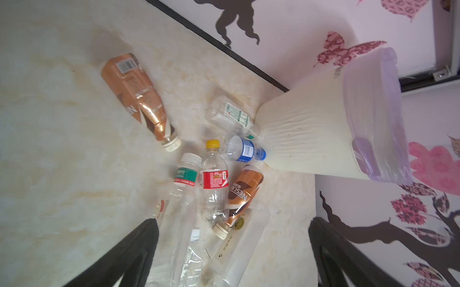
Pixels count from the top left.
Question: gripper aperture needed for the bottle near (214, 169)? Roughly is fine. Tell me briefly.
Answer: Close to 56 mm.

Question: What's the z-distance of the bottle near (214, 169) from the camera? Roughly is fine. Tell me briefly.
Answer: That's 324 mm.

